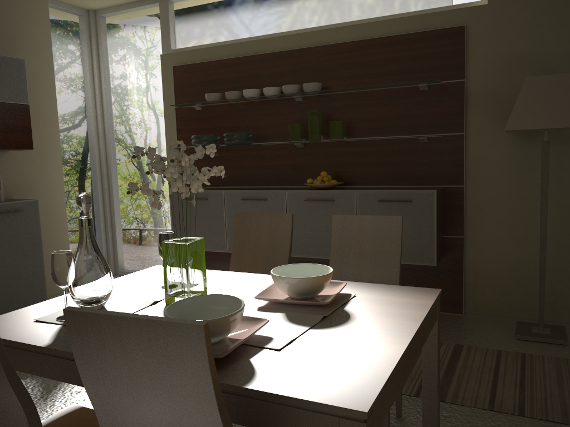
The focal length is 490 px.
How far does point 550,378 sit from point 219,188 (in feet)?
10.1

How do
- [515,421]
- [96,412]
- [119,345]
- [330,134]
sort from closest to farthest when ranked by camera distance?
[119,345] → [96,412] → [515,421] → [330,134]

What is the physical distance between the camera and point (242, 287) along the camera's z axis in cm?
205

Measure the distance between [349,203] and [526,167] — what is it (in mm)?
1343

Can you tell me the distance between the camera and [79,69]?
17.6 feet

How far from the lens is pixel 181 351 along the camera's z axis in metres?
0.96

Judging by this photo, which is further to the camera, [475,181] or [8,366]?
[475,181]

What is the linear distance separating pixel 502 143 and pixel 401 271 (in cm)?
129

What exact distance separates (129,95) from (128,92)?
0.05m

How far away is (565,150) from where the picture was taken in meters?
3.57

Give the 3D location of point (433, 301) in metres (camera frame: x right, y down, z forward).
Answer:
(0.53, 0.31, 1.77)

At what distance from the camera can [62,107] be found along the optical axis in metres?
5.19

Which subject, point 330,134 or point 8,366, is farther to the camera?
point 330,134

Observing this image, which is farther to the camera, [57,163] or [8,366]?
[57,163]

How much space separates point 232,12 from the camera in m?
4.74

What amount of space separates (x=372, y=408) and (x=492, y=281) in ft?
10.4

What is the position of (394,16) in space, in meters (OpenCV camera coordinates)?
(0.90, -1.62, 4.07)

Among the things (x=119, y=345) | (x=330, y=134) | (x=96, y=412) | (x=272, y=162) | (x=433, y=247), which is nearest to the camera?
(x=119, y=345)

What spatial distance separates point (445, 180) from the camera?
3.91 meters

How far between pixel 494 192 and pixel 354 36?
1.70 m

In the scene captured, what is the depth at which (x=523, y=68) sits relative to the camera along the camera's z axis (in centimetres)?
362

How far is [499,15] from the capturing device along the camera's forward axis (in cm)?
364

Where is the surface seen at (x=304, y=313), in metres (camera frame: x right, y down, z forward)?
(0.06, 0.34, 1.65)
